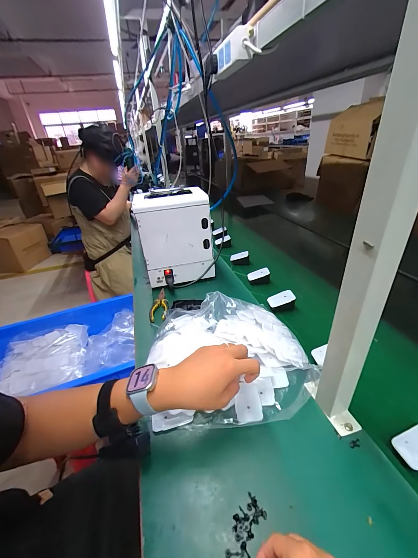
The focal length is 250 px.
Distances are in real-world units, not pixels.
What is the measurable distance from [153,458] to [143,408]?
0.110 metres

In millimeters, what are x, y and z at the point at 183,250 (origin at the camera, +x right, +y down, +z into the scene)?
(-79, -87, 764)

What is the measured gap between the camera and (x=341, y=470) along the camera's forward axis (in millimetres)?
347

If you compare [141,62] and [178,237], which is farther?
[141,62]

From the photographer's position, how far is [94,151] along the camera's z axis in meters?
1.302

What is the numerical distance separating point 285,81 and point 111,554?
150.1cm

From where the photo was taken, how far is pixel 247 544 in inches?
11.44

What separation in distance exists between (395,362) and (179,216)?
615mm

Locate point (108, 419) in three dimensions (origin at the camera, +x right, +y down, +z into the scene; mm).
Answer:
(-140, 195, 344)

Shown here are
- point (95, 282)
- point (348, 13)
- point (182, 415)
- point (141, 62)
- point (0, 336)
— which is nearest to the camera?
point (182, 415)

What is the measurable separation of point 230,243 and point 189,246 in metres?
0.359

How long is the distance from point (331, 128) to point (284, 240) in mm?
1032

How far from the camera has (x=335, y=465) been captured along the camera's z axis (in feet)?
1.157

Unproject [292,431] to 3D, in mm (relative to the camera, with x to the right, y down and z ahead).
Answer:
(133, 243, 396)

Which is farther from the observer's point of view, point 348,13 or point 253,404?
point 348,13

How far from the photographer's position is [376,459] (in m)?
0.355

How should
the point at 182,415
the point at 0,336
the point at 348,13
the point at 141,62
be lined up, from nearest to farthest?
the point at 182,415
the point at 348,13
the point at 0,336
the point at 141,62

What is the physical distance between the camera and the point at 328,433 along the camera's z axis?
389 millimetres

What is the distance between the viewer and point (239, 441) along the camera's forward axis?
15.45 inches

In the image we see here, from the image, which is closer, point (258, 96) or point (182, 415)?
point (182, 415)

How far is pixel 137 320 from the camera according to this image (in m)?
0.706

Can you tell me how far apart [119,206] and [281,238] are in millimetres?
1699

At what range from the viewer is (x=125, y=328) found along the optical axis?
85.1 cm
